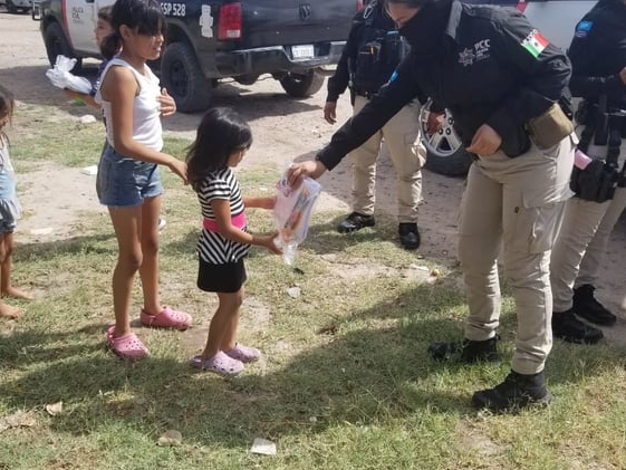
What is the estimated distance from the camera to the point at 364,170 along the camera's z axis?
500 cm

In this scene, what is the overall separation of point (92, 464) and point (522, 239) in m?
1.88

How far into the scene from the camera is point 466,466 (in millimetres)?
2672

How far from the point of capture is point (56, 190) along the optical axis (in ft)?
18.8

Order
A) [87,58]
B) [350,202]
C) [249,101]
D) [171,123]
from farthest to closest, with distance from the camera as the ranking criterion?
[87,58] > [249,101] > [171,123] > [350,202]

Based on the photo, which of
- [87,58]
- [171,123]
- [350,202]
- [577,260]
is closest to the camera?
[577,260]

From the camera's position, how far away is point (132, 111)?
2.97 metres

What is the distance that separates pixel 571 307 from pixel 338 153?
5.30 ft

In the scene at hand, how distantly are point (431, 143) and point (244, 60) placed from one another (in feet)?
8.93

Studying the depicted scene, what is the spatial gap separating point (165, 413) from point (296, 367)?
2.21ft

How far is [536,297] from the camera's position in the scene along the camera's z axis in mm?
2866

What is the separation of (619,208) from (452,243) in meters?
1.46

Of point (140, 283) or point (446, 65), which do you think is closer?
point (446, 65)

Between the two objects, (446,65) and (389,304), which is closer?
(446,65)

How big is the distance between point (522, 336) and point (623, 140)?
115cm

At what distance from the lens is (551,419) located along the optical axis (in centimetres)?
293

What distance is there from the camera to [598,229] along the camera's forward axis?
372 cm

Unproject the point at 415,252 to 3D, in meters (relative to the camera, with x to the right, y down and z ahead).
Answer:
(0.69, 0.12, 4.73)

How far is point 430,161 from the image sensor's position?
6.35m

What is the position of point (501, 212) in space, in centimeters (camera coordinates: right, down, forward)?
(81, -10, 302)

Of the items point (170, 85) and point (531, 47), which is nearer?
point (531, 47)

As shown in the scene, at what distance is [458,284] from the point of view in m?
4.27

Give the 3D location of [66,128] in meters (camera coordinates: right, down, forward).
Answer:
(-2.83, -1.22, 7.85)
